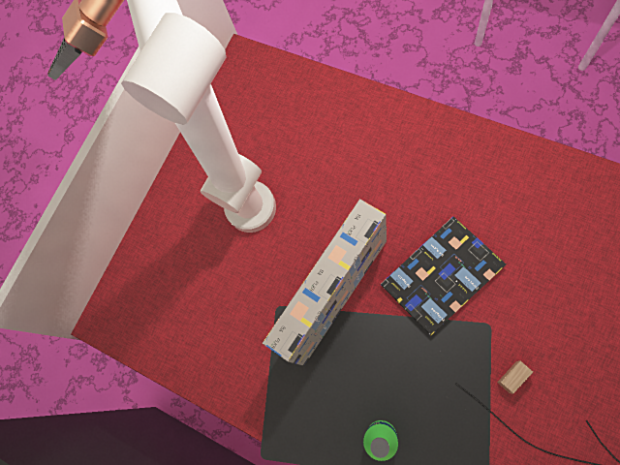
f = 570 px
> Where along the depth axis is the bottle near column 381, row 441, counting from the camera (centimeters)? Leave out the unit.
92.3
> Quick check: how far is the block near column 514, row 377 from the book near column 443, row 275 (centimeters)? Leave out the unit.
23.4
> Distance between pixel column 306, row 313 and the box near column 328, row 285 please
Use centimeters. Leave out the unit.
6.4
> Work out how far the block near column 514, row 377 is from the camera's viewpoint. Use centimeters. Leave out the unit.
110.5
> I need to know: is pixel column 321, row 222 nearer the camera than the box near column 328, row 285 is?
nope
